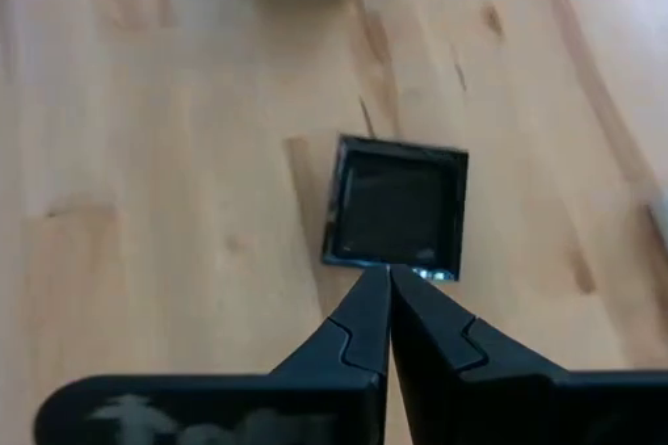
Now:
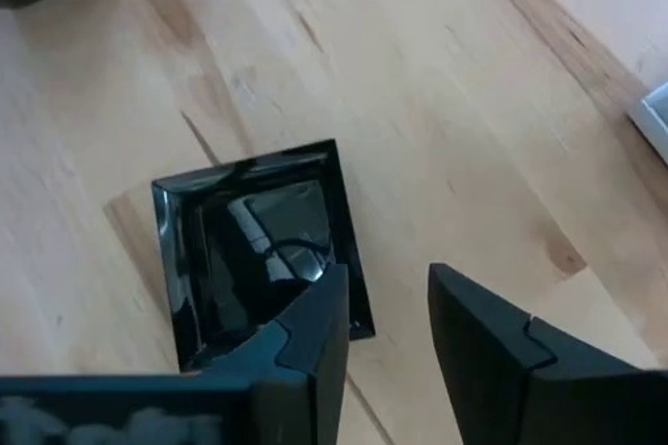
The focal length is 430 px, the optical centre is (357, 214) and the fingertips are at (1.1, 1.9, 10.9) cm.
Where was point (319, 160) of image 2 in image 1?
[449, 162]
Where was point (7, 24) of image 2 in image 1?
[256, 0]
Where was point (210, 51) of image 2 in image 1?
[392, 71]
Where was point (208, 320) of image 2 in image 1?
[341, 240]
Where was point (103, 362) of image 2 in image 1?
[248, 253]
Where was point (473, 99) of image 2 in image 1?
[555, 161]
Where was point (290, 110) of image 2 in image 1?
[435, 123]
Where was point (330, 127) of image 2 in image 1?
[458, 143]
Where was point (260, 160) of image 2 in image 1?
[415, 145]
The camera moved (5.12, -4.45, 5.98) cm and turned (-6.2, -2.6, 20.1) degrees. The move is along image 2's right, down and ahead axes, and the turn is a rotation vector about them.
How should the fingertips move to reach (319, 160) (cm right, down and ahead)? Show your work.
Match in image 1: (449, 162)
Lens distortion: small
Corrected for the turn = (449, 162) rotated by (6.2, 2.6, -20.1) degrees = (439, 81)
Parallax in x = 439 - 319 = 120 px
Pixels from centre = 439 - 357 = 82 px
Depth = (focal length · move right - pixels from centre · move ahead) / parallax = (430 · 5.12 - 82 · 5.98) / 120 = (2201.6 - 490.36) / 120 = 1711.24 / 120 = 14.3 cm
Right of the camera = (x - centre x) · depth / focal length = (319 - 357) · 14.3 / 430 = -1.3 cm
Down from the camera = (y - centre y) · depth / focal length = (160 - 214) · 14.3 / 430 = -1.8 cm
Offset = (right, down, depth) - fingertips = (-1.3, -1.8, 14.3) - (1.1, 1.9, 10.9) = (-2.4, -3.7, 3.4) cm
If I closed now, would that point be between the fingertips? no
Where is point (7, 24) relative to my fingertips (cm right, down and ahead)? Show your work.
Match in image 1: (256, 0)
Lens distortion: small
Corrected for the turn = (256, 0) rotated by (6.2, 2.6, -20.1) degrees = (193, -9)
Parallax in x = 193 - 7 = 186 px
Pixels from centre = 193 - 357 = -164 px
Depth = (focal length · move right - pixels from centre · move ahead) / parallax = (430 · 5.12 - (-164) · 5.98) / 186 = (2201.6 - (-980.72)) / 186 = 3182.32 / 186 = 17.1 cm
Right of the camera ≈ -14.1 cm
Down from the camera ≈ -7.7 cm
Offset = (right, down, depth) - fingertips = (-14.1, -7.7, 17.1) - (1.1, 1.9, 10.9) = (-15.2, -9.6, 6.2) cm
If I closed now, would that point be between the fingertips? no
